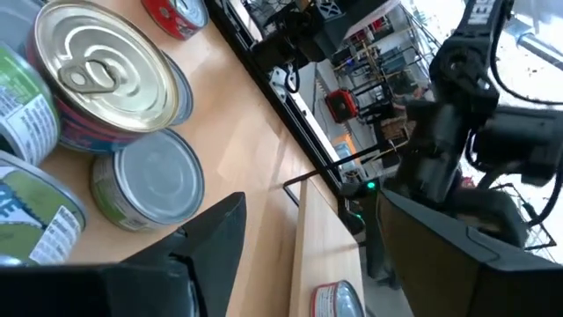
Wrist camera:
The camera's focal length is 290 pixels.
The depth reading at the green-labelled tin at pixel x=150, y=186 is two hundred fourteen millimetres.
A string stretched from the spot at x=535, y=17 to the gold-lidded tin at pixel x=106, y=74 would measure four thousand eight hundred fifty-three millimetres.
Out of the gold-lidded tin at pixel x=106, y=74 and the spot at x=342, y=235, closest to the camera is the gold-lidded tin at pixel x=106, y=74.
